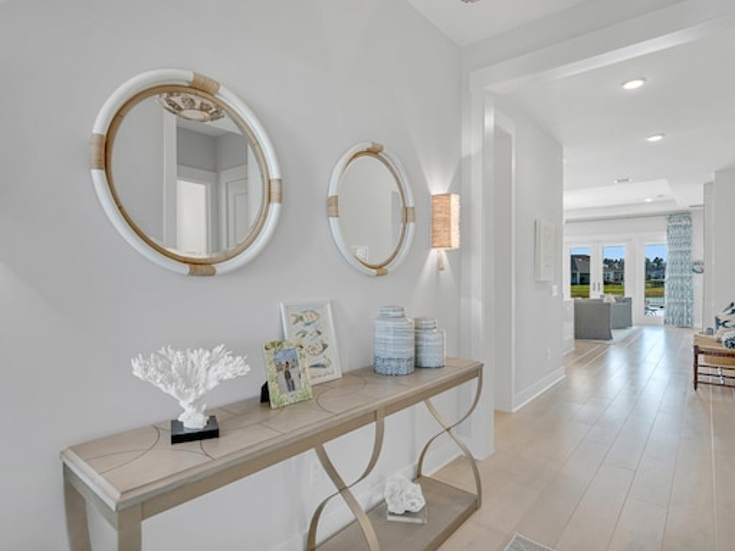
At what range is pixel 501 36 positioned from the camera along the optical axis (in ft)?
9.29

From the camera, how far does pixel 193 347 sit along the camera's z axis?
1471 mm

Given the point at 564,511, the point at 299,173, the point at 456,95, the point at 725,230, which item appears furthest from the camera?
the point at 725,230

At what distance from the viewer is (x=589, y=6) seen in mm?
2508

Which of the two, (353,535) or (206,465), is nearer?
(206,465)

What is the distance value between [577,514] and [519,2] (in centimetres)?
278

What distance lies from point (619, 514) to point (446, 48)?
2.85 metres

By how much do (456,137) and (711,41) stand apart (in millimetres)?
1692

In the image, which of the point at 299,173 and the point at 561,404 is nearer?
the point at 299,173

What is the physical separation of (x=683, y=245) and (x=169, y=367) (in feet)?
37.8

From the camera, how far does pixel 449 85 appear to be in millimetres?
2859

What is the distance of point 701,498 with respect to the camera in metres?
2.46

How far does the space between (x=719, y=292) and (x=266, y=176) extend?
726cm

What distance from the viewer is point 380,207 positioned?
2.28 meters

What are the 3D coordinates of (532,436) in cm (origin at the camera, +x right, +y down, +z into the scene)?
(124, 122, 333)

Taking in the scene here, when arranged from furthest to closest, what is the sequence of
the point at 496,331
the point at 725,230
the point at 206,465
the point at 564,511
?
the point at 725,230 → the point at 496,331 → the point at 564,511 → the point at 206,465

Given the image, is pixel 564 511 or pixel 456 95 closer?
pixel 564 511

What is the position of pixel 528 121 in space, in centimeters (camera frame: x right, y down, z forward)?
(152, -146, 426)

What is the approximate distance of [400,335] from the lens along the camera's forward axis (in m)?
2.00

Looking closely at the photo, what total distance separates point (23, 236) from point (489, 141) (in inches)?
105

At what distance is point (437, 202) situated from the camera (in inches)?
102

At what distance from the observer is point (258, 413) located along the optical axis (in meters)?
1.45

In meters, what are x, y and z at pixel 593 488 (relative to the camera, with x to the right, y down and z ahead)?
(1.29, 1.23, 2.55)
